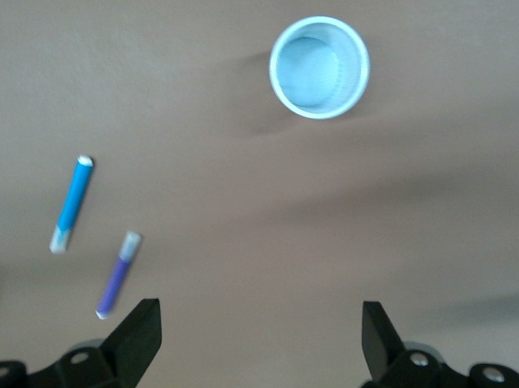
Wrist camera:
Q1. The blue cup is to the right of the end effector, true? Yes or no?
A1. yes

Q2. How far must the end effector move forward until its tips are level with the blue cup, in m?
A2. 0.259 metres

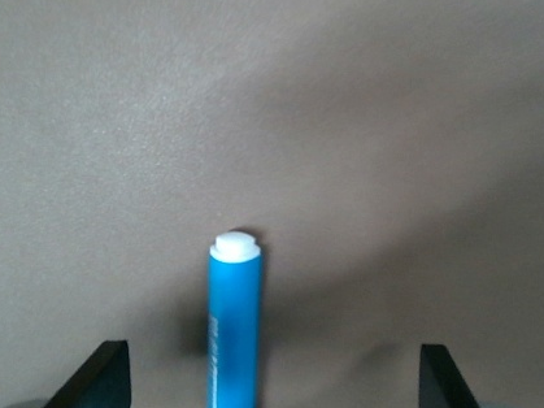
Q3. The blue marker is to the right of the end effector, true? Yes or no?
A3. no

